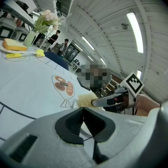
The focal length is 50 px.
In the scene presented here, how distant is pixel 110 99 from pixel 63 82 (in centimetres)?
22.0

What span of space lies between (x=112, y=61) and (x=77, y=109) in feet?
14.008

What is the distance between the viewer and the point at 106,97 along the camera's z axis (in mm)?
148

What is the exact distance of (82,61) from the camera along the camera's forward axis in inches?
168.60

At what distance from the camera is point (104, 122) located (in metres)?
0.050

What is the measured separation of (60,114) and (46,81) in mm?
143

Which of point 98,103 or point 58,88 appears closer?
point 98,103

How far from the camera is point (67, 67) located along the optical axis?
51.9 centimetres

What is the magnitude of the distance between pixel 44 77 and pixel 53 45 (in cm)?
504.9

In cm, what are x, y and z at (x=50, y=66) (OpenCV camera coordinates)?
(-21.0, -10.7, 26.4)

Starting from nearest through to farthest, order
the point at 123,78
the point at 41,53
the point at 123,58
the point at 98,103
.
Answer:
the point at 98,103, the point at 41,53, the point at 123,58, the point at 123,78

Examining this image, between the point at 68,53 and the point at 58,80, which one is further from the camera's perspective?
the point at 68,53

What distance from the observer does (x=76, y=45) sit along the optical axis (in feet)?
12.395

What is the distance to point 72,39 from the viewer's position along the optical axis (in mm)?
3417

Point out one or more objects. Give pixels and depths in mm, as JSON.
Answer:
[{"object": "sponge", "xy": [85, 99], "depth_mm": 182}]

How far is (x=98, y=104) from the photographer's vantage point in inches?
6.25

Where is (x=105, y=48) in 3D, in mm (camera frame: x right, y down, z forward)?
(1405, -2285, 2652)

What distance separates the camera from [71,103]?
16.7 cm
